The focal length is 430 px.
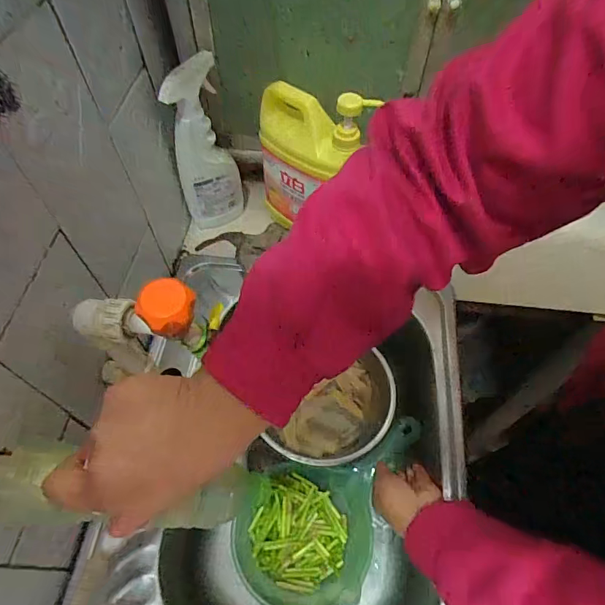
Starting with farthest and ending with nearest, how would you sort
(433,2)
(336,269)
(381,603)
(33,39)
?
1. (381,603)
2. (433,2)
3. (33,39)
4. (336,269)

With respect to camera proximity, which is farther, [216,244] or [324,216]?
[216,244]

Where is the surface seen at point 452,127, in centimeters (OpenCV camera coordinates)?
(8.7, -10.1, 25.0)

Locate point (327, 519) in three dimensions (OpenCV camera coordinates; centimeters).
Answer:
(3.4, 29.0, 57.9)

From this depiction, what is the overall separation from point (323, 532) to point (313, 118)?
1.742 ft

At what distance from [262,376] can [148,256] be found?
36.9 cm

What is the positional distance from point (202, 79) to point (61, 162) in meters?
0.231

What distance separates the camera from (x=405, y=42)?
0.518m

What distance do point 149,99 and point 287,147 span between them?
196mm

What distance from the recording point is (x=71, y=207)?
414mm

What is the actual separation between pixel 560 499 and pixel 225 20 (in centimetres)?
66.8

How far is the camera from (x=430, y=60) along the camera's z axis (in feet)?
1.764

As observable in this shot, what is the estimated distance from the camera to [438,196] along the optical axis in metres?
0.262

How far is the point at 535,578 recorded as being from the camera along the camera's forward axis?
0.324 meters

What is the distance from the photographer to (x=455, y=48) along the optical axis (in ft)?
1.713

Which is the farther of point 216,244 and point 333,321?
point 216,244

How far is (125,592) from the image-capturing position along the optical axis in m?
0.436

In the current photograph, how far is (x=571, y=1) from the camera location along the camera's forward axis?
0.669 feet

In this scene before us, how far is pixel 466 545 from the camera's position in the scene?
0.372 metres

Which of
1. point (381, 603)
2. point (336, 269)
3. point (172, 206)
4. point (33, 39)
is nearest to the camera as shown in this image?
point (336, 269)

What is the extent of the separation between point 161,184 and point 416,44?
0.383 metres

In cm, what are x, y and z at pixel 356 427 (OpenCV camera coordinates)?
(7.8, 17.8, 61.6)
